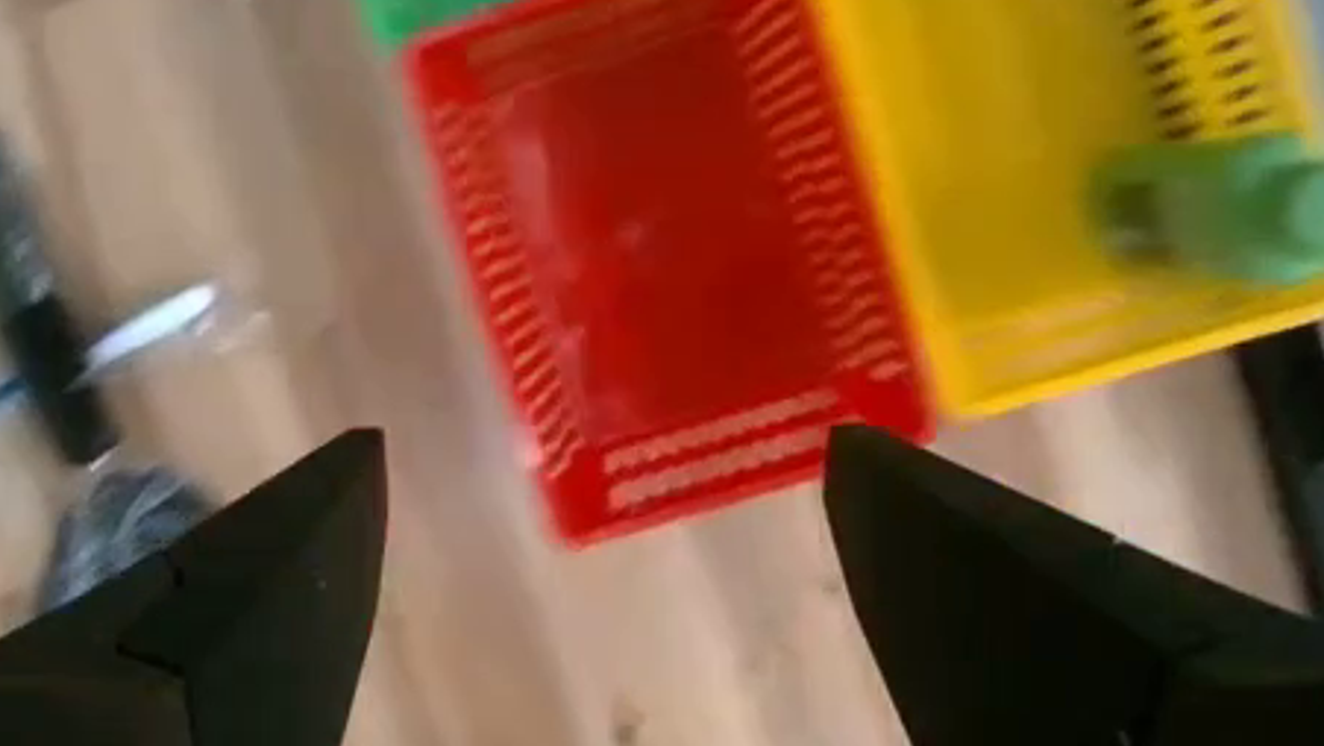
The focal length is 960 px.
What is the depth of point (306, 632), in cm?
7.8
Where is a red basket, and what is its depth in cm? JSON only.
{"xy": [662, 224], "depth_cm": 32.0}
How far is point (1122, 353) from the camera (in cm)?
27.4
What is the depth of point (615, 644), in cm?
33.4
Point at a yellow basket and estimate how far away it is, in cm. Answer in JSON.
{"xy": [1014, 92], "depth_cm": 30.6}
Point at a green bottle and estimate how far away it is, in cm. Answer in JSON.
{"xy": [1249, 207], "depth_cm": 23.0}
